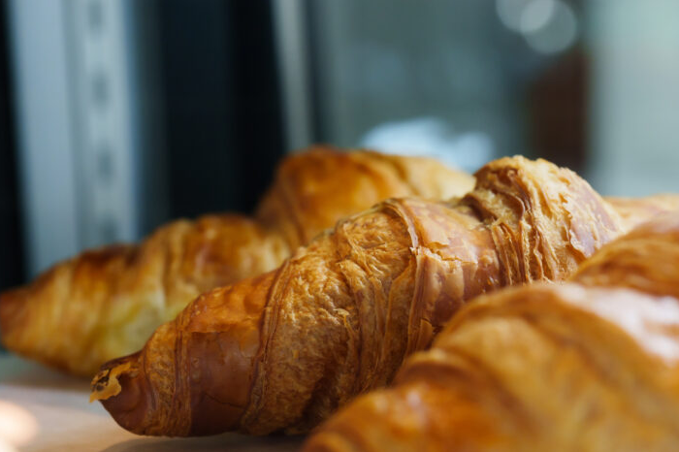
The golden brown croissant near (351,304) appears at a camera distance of 29.8 centimetres.
